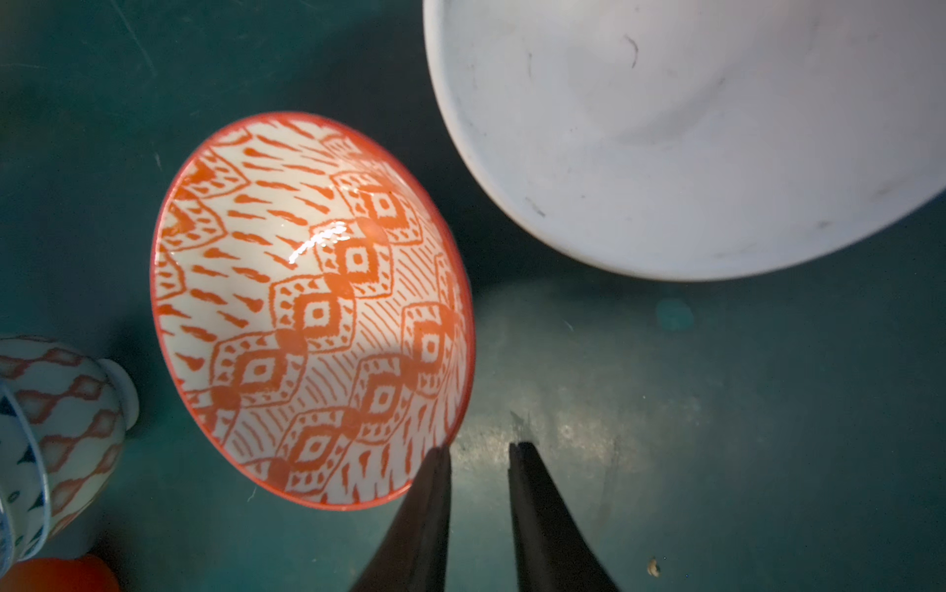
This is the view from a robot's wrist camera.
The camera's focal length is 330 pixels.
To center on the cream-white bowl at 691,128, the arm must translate right.
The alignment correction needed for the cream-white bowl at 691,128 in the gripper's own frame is 3 in right and 3 in up.
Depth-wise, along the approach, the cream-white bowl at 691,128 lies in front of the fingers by 2 in.
